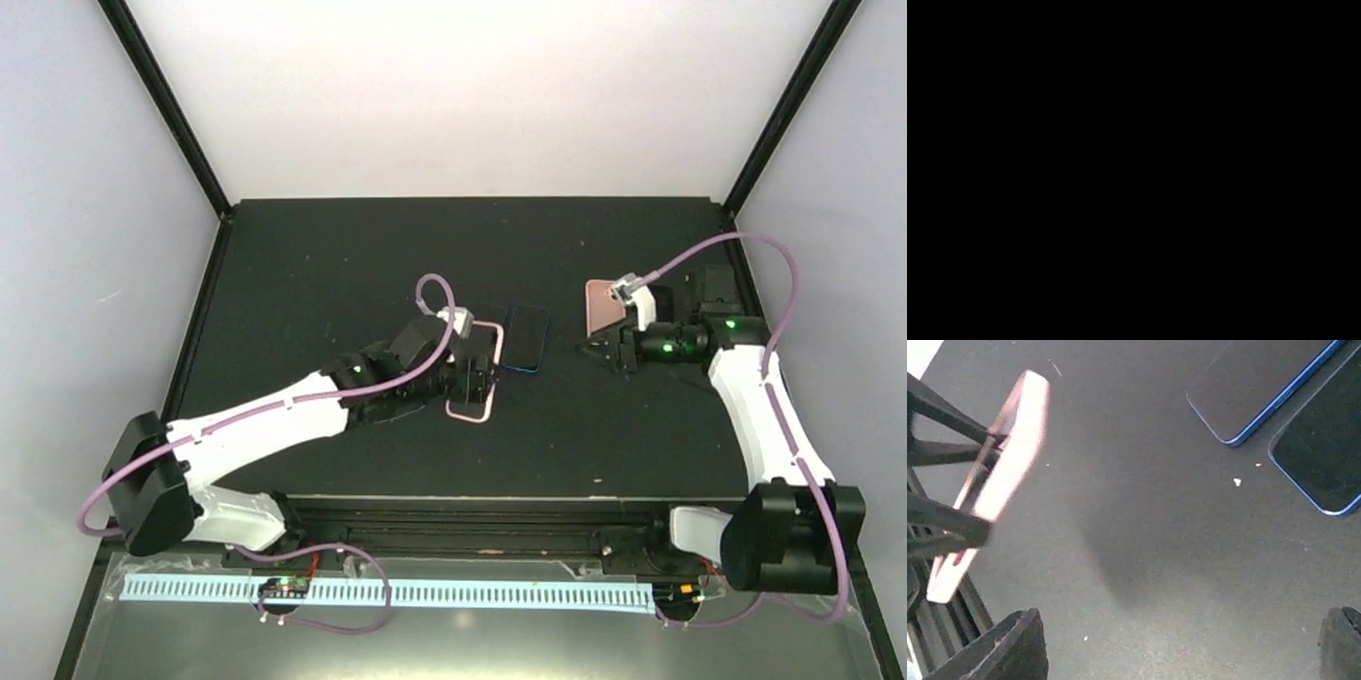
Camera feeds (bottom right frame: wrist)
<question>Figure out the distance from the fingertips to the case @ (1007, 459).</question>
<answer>17.7 centimeters</answer>
